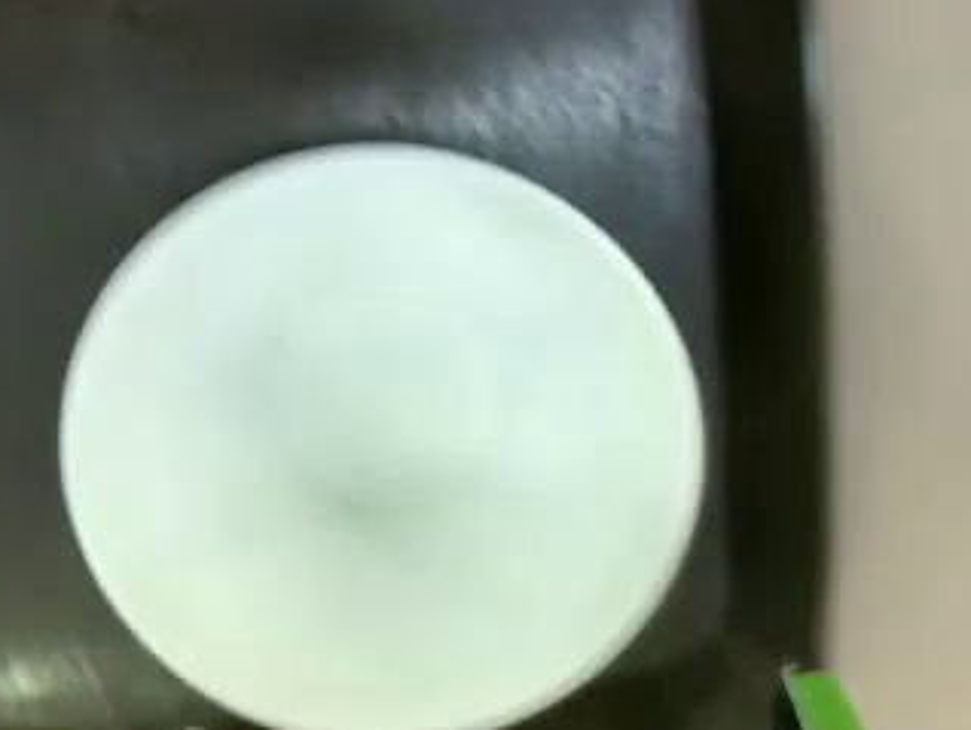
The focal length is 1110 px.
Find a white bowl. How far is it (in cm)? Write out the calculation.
Position in the image: (383, 438)
Opposite edges: (161, 226), (604, 668)
Apparent size = √((604 - 161)² + (668 - 226)²) = 626 px
True size ≈ 11.4 cm
Distance from the camera = focal length · true size / apparent size = 1110 · 11.4 / 626 = 20.2 cm
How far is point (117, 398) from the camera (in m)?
0.187
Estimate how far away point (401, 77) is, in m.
0.228
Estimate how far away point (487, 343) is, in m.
0.192
